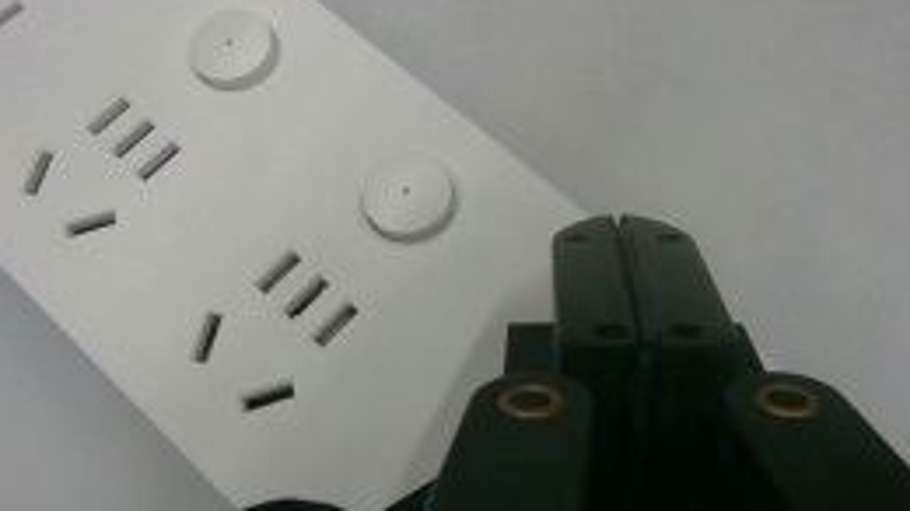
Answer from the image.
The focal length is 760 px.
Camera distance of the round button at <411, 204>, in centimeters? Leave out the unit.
12.1
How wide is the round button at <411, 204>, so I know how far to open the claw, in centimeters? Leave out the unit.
1.5
